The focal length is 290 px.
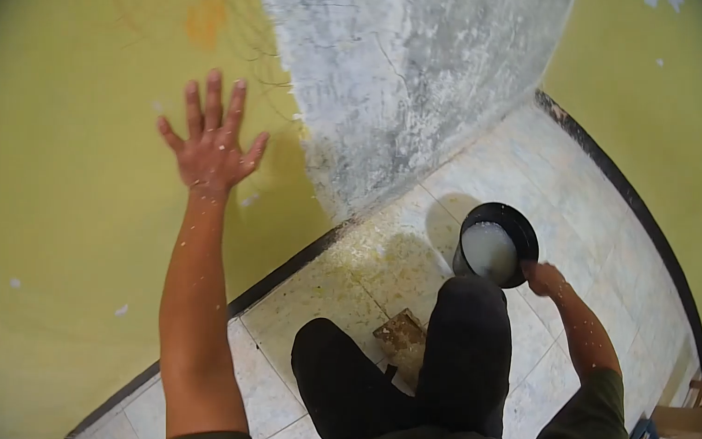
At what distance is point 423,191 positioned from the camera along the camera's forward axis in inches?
39.47

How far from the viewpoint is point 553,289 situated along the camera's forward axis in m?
0.46

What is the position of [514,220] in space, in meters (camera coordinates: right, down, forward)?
(0.465, -0.005, 0.717)

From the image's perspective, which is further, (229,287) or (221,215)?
(229,287)

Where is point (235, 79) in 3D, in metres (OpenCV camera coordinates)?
(-0.142, -0.177, 0.305)

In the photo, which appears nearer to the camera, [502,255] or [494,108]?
[502,255]

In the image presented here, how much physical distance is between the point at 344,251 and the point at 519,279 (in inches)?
21.51

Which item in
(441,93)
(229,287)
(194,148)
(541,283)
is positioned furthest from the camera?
(229,287)

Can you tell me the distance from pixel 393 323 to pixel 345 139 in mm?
542

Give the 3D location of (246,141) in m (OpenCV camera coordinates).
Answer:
(-0.154, -0.117, 0.394)

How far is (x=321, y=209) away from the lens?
721mm

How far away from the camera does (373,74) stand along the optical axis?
456 millimetres

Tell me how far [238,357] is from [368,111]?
0.83m

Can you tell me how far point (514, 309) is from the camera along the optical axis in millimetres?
796

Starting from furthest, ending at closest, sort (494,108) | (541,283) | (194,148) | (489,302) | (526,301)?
(494,108) → (526,301) → (541,283) → (489,302) → (194,148)

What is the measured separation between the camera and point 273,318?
33.72 inches

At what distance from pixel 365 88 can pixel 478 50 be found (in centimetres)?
36.5

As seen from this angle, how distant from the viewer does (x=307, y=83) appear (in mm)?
388

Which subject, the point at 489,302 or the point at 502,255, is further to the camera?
the point at 502,255

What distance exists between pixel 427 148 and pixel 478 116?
0.907 feet

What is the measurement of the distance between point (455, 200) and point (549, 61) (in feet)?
2.72

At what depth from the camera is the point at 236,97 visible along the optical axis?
317 mm

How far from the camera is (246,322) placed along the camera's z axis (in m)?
0.86
